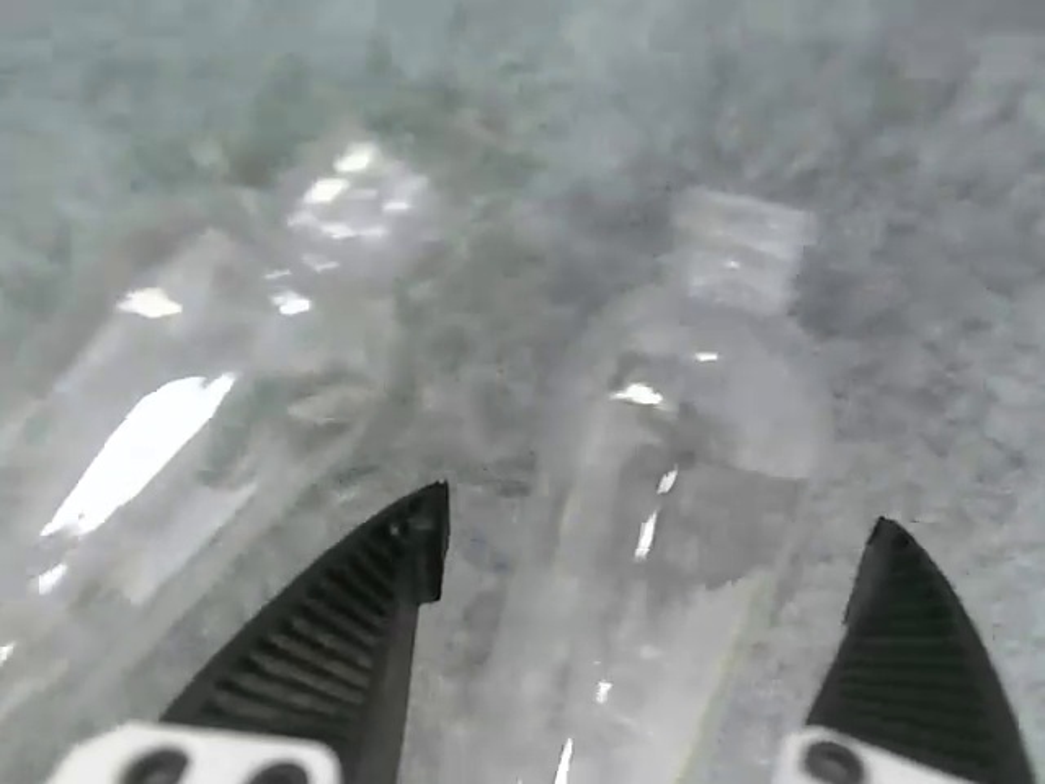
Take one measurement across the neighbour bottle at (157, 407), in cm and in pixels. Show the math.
Real size ≈ 5.3 cm
Opposite edges: (63, 305), (269, 528)
Size in the image = √((269 − 63)² + (528 − 305)²) = 304 px
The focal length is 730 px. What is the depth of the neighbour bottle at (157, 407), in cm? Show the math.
Distance from the camera = focal length × real size ÷ size in the image = 730 × 5.3 ÷ 304 = 12.7 cm
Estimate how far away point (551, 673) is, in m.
0.16
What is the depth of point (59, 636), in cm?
14.7
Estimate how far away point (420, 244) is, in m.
0.13
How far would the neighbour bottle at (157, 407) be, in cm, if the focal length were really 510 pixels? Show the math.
Distance from the camera = focal length × real size ÷ size in the image = 510 × 5.3 ÷ 304 = 8.9 cm
